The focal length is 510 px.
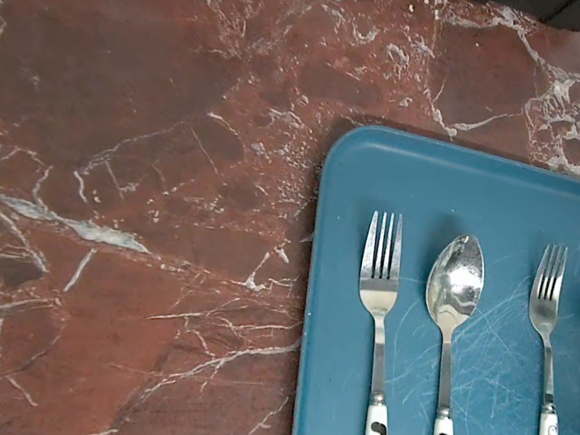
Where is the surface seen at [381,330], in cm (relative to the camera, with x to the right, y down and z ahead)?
(5.2, 5.9, 28.0)

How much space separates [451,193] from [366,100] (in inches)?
3.00

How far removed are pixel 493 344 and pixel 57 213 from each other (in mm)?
246

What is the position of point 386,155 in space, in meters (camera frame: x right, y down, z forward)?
(0.060, -0.035, 0.310)

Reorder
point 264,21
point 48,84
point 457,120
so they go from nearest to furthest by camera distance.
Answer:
point 48,84 < point 264,21 < point 457,120

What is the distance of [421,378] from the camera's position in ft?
0.931

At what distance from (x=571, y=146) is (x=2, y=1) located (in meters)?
0.354

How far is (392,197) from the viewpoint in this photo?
0.304 meters

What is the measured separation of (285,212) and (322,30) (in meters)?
0.110

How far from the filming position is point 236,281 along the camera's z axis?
278 millimetres

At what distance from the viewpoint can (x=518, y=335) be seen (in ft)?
0.998

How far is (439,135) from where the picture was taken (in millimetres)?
327

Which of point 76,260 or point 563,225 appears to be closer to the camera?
point 76,260

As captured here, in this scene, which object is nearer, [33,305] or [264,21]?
[33,305]

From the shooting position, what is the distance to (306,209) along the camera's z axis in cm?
29.5

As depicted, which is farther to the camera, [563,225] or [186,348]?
[563,225]

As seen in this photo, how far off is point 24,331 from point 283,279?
0.119 m

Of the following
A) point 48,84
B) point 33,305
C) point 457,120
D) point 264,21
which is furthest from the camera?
point 457,120

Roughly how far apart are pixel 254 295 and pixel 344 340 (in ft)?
0.176

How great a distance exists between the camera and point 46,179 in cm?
26.8

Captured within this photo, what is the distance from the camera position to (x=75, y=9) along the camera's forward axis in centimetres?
28.7

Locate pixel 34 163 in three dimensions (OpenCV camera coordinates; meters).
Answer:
(-0.116, -0.023, 0.269)

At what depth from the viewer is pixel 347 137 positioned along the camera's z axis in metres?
0.296
